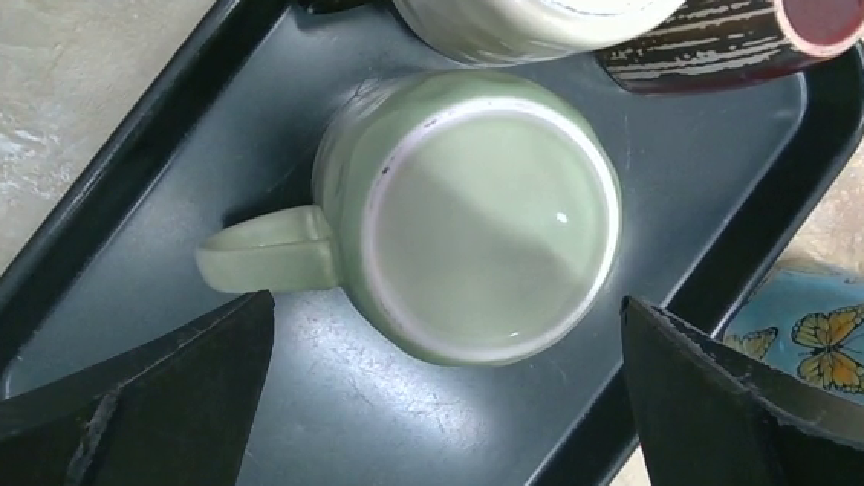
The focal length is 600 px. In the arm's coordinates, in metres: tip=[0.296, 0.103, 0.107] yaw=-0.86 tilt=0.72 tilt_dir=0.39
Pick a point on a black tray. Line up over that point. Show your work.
Black tray: at (387, 459)
Going straight down, the gripper lands at: (443, 304)
Error right in the image ~ -0.003 m
Error up in the image ~ -0.102 m
Image right, in the arm's axes = (cos(yaw), sin(yaw)) = (cos(-0.86), sin(-0.86)) = (0.652, -0.758)
Image up, in the arm's axes = (-sin(yaw), cos(yaw)) = (0.758, 0.652)
Move = error right * image right + error up * image up = -0.003 * (0.652, -0.758) + (-0.102) * (0.758, 0.652) = (-0.079, -0.064) m
Goal = tip + move = (0.296, 0.103) + (-0.079, -0.064) = (0.217, 0.039) m
Length of the move = sqrt((-0.079)**2 + (-0.064)**2) = 0.102 m
Lined up before moving (within 0.02 m)? 0.102 >= 0.02, so no
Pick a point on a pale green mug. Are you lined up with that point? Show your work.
Pale green mug: at (462, 219)
Going straight down, the gripper lands at: (443, 304)
Error right in the image ~ 0.005 m
Error up in the image ~ 0.021 m
Image right, in the arm's axes = (cos(yaw), sin(yaw)) = (cos(-0.86), sin(-0.86)) = (0.652, -0.758)
Image up, in the arm's axes = (-sin(yaw), cos(yaw)) = (0.758, 0.652)
Move = error right * image right + error up * image up = 0.005 * (0.652, -0.758) + 0.021 * (0.758, 0.652) = (0.019, 0.010) m
Goal = tip + move = (0.296, 0.103) + (0.019, 0.010) = (0.315, 0.113) m
Length of the move = sqrt(0.019**2 + 0.010**2) = 0.021 m
Lined up (within 0.02 m)? 0.021 >= 0.02, so no
